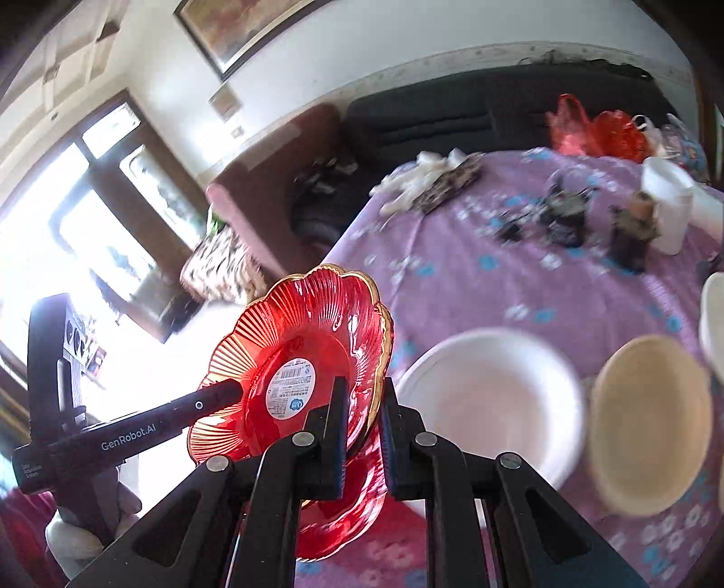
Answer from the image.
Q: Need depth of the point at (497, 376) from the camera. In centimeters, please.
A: 21.4cm
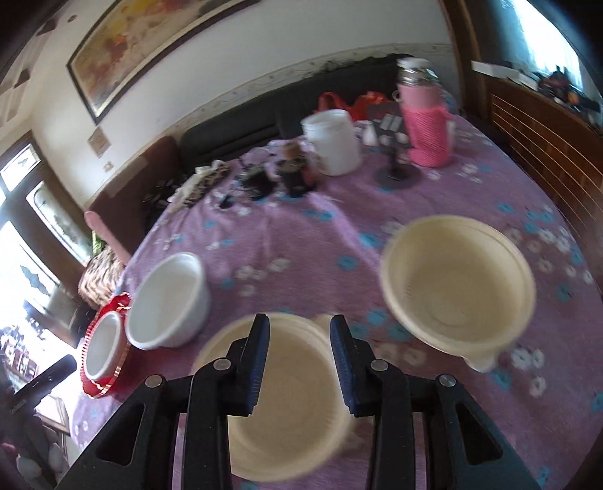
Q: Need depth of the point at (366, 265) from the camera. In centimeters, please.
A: 25.7cm
